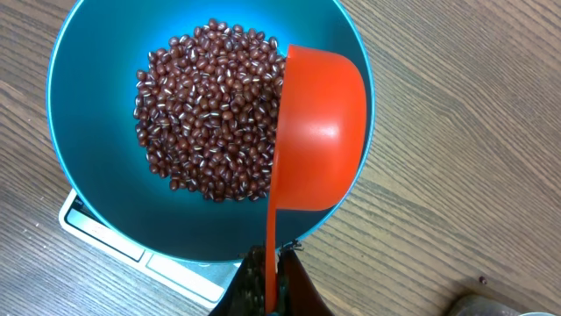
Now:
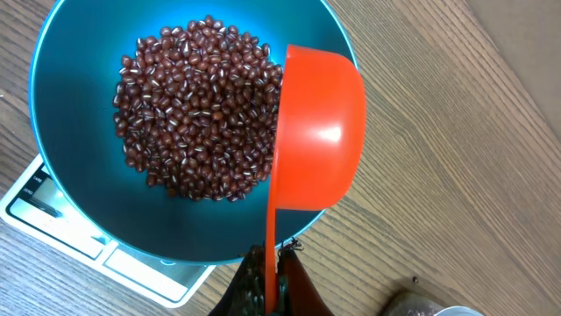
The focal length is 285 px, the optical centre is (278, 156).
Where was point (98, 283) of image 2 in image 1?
[146, 283]
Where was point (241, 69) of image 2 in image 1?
[249, 67]
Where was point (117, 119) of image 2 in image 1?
[138, 130]
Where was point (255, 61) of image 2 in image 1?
[263, 57]
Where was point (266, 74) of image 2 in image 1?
[275, 67]
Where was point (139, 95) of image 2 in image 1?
[155, 105]
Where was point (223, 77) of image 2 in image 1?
[231, 77]
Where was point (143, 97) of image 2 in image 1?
[158, 107]
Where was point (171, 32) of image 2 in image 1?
[178, 41]
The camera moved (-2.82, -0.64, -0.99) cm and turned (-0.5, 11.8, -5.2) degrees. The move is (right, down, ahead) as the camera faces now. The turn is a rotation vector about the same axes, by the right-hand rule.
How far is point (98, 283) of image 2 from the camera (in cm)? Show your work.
In image 1: (146, 283)
Lens distortion: small
Without the rotation = (146, 283) rotated by (0.5, -11.8, 5.2) degrees = (54, 280)
Parallax in x = 54 - 98 = -44 px
Pixels from centre = 54 - 278 = -224 px
Depth = (focal length * move right - pixels from centre * move ahead) / parallax = (285 * (-2.82) - (-224) * (-0.99)) / (-44) = (-803.7 - 221.76) / (-44) = -1025.46 / (-44) = 23.3 cm
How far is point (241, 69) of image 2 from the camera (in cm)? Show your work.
In image 1: (249, 67)
Lens distortion: small
Without the rotation = (249, 67) rotated by (0.5, -11.8, 5.2) degrees = (196, 55)
Parallax in x = 196 - 241 = -45 px
Pixels from centre = 196 - 278 = -82 px
Depth = (focal length * move right - pixels from centre * move ahead) / parallax = (285 * (-2.82) - (-82) * (-0.99)) / (-45) = (-803.7 - 81.18) / (-45) = -884.88 / (-45) = 19.7 cm
